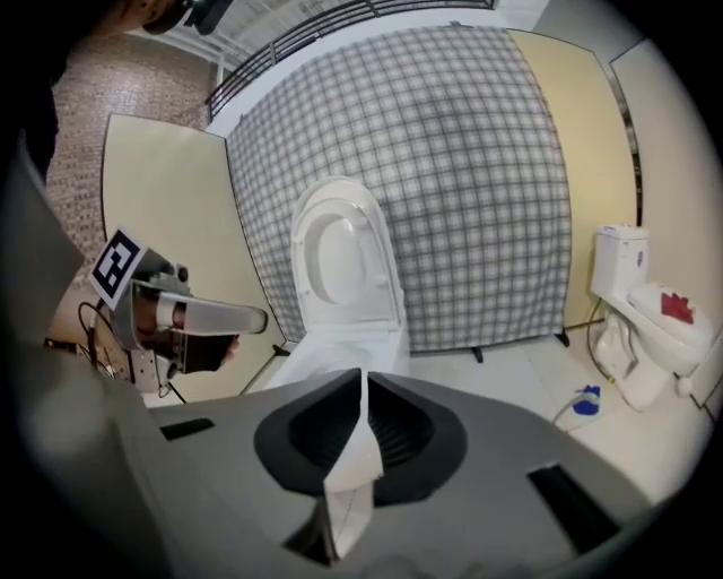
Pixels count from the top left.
**Question:** Find the depth of the spot at pixel (382,236).
1: 753mm
2: 498mm
3: 1139mm
4: 329mm
**Answer:** 2

**Question:** Please tell me the depth of the spot at pixel (455,275) as seen from the camera.
1: 723mm
2: 389mm
**Answer:** 1

**Question:** Please report the distance between the lens and the spot at pixel (473,231).
1: 631mm
2: 1326mm
**Answer:** 1

**Question:** Roughly how far is the spot at pixel (363,213) from the spot at pixel (382,236) in the actual scene?
1: 92mm
2: 27mm
3: 61mm
4: 41mm
**Answer:** 1

**Question:** What's the distance between the spot at pixel (400,235) and the spot at pixel (455,275)?
1: 669mm
2: 311mm
3: 145mm
**Answer:** 2

